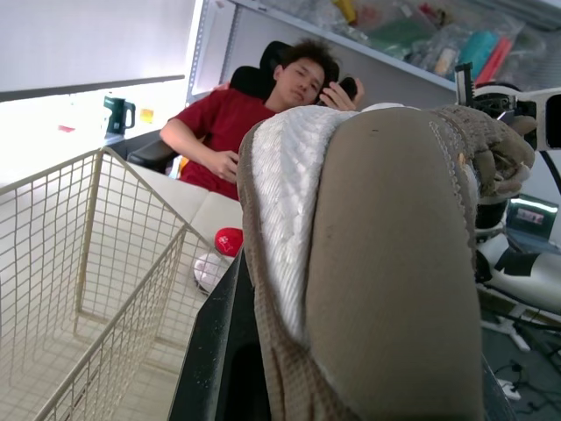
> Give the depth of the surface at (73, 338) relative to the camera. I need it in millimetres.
approx. 361 millimetres
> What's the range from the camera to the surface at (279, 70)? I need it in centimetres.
approx. 126.1 centimetres
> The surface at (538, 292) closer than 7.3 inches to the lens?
no
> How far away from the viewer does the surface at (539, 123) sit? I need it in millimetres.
approx. 285 millimetres
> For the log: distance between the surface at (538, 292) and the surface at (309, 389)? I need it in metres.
approx. 0.425 metres
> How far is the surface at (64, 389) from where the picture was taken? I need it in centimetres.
approx. 14.7 centimetres
